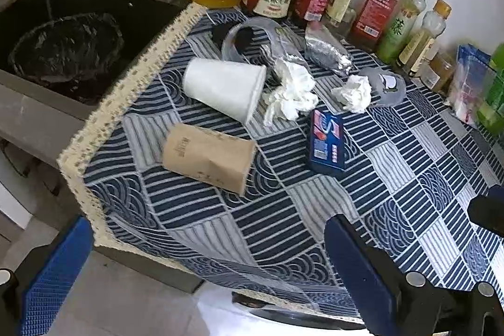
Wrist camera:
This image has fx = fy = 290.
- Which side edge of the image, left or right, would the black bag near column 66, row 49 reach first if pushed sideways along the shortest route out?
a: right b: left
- b: left
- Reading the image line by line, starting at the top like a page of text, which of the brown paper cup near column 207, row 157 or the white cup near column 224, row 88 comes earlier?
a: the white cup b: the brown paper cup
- a: the white cup
